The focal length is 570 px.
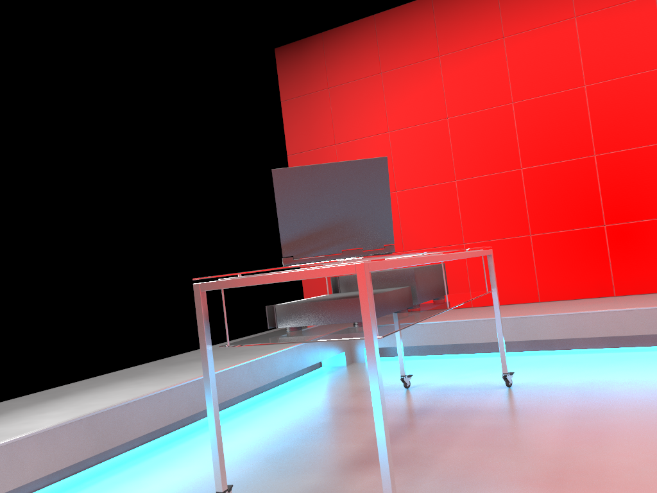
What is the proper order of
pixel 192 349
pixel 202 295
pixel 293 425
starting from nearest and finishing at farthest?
pixel 202 295 < pixel 293 425 < pixel 192 349

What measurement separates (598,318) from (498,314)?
3.02ft

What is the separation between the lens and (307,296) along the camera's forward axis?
16.8 ft

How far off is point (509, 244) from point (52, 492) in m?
3.38

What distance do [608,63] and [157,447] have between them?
3.75 m

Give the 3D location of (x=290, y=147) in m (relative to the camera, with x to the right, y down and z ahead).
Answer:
(-0.35, -0.89, 5.16)

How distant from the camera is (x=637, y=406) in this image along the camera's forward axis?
2.22 meters

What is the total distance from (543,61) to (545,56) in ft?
0.14

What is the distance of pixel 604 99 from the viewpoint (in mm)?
3979

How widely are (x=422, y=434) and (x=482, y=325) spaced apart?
156cm

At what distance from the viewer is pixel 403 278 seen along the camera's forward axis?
2.21 metres

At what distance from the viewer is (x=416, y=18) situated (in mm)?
4594

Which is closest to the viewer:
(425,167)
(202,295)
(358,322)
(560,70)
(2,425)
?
(202,295)

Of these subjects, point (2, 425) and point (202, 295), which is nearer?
point (202, 295)

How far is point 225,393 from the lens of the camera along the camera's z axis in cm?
276

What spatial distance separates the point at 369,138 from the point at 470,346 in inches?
76.9

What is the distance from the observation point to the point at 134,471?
84.9 inches

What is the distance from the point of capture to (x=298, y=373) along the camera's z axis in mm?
3742

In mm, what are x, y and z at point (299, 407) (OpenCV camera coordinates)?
(-144, 812, 2876)

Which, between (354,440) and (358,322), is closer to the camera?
(358,322)

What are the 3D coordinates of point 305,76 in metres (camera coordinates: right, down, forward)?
(-0.20, -1.51, 5.07)

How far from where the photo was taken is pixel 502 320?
3.54 m
